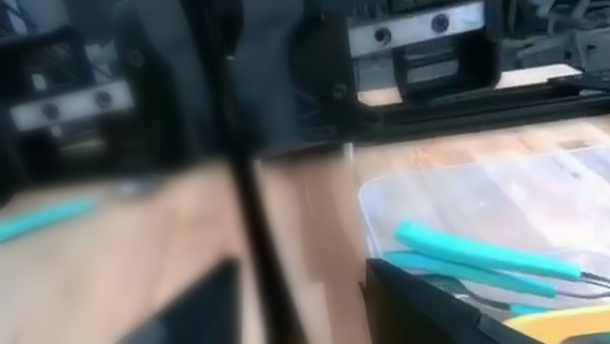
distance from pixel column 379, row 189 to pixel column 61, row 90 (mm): 338
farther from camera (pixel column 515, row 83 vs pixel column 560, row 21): pixel column 560, row 21
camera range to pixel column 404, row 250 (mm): 316
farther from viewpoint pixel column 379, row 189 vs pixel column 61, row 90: pixel column 379, row 189
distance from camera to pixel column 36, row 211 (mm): 480
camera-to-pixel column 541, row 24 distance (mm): 3172
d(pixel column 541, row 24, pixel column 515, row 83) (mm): 2974
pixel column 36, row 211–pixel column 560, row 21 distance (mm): 3363
